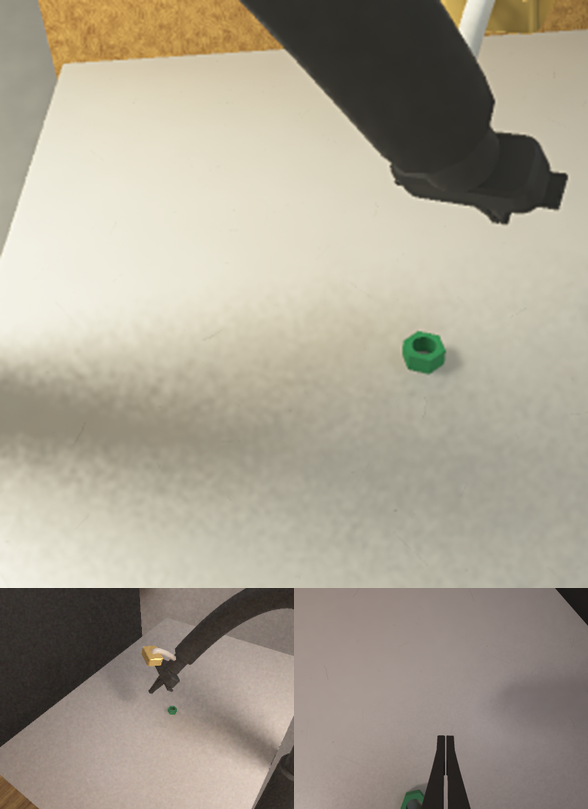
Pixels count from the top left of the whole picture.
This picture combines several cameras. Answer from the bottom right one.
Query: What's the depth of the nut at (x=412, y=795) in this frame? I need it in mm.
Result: about 185 millimetres
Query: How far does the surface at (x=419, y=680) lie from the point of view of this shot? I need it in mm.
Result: about 228 millimetres
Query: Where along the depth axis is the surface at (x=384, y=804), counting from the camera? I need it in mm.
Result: about 192 millimetres
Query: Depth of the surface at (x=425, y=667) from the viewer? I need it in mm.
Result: about 233 millimetres
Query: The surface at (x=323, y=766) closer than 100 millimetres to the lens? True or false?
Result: false
